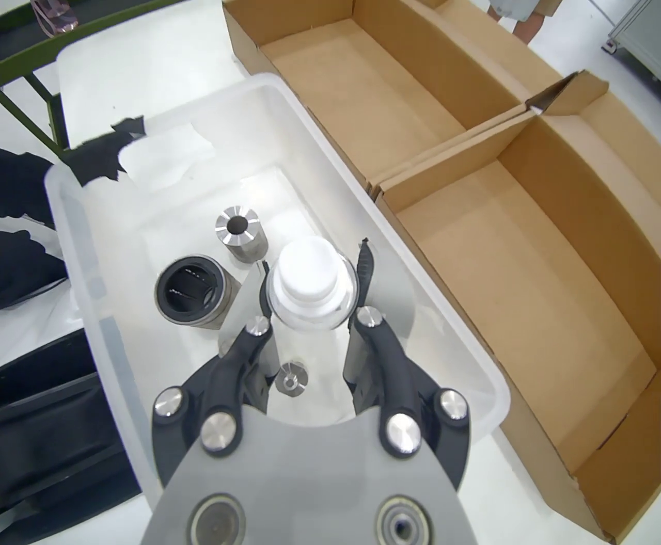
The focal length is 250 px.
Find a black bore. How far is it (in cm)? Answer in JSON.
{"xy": [193, 294], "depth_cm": 21.0}
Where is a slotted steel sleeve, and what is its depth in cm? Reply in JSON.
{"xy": [240, 232], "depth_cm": 21.8}
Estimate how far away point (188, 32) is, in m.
0.361
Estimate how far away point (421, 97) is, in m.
0.327
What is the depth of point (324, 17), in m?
0.356
